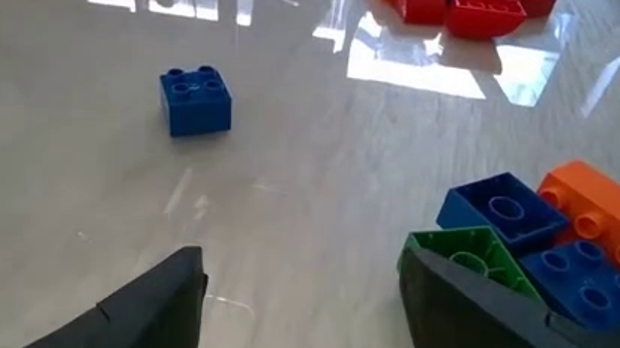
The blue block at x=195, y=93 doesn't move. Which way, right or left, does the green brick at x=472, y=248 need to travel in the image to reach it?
left

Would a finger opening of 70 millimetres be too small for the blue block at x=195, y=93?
no

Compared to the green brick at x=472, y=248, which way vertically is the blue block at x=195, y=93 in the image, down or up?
up

